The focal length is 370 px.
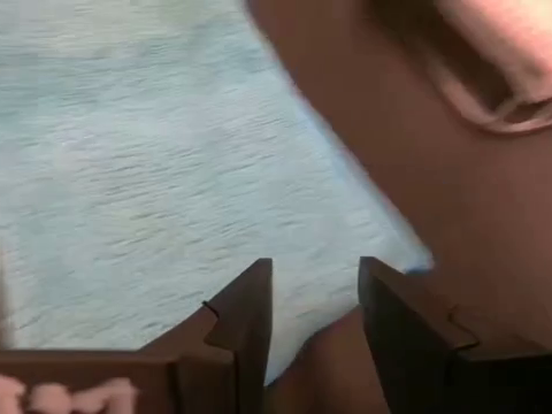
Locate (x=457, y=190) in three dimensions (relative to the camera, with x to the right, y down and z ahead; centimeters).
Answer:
(8.9, -0.8, 18.0)

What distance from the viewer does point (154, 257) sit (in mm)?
146

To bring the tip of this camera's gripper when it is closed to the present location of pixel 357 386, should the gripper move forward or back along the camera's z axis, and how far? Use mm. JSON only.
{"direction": "forward", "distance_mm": 23}

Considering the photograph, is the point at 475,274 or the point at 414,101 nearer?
the point at 475,274

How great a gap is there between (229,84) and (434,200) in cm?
11.9

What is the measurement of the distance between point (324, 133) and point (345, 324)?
0.09 metres

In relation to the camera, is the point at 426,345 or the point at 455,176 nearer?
the point at 426,345

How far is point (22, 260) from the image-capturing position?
13.9 centimetres

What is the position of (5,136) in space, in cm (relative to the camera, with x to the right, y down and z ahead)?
(-12.0, -3.1, 16.4)

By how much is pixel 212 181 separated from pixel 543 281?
6.04 inches

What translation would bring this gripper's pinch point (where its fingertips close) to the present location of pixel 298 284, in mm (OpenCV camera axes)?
(-2, 12, 39)

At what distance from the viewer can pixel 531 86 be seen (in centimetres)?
20.2

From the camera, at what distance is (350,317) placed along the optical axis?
144 mm

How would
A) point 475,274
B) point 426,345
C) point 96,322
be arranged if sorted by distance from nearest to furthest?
1. point 426,345
2. point 96,322
3. point 475,274

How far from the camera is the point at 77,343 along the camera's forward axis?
0.417 feet

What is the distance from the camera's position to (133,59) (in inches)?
7.70

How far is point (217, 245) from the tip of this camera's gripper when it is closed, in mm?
55

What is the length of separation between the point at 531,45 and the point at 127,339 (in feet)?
0.79

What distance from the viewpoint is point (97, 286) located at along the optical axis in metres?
0.14

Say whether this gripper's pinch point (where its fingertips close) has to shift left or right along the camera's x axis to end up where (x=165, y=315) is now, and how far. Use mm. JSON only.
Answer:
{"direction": "left", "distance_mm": 52}

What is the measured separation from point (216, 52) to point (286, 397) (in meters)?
0.17

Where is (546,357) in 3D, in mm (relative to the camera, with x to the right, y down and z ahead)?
(30, 17, 41)

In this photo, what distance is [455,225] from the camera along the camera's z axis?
0.17 meters

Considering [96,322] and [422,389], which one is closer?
[422,389]

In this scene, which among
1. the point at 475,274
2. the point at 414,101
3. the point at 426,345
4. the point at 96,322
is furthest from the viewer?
the point at 414,101

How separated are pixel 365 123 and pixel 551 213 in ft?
0.33

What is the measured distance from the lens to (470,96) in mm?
213
